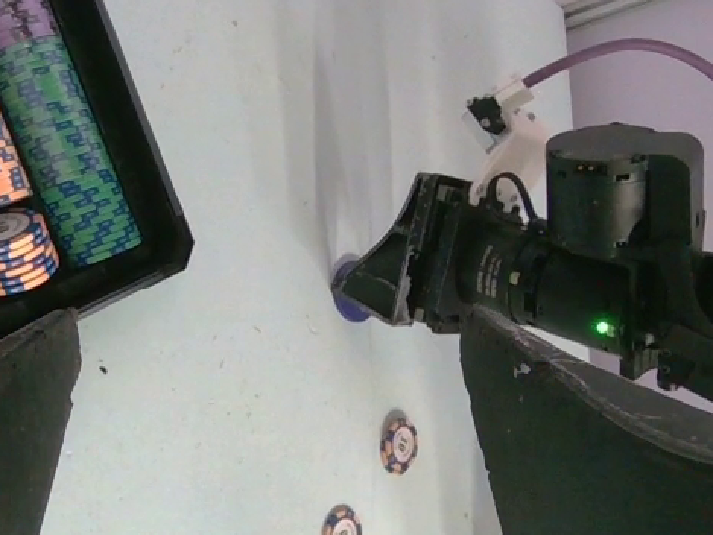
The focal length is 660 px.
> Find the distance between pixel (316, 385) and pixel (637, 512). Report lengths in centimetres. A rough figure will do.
Approx. 40 centimetres.
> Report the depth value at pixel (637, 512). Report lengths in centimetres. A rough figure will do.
Approx. 8 centimetres.
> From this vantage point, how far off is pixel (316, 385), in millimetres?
Approx. 474 millimetres.
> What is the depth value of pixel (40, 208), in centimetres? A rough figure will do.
Approx. 30 centimetres.
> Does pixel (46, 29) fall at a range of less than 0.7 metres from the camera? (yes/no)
Yes.
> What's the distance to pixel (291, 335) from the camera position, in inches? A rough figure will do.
Approx. 18 inches.
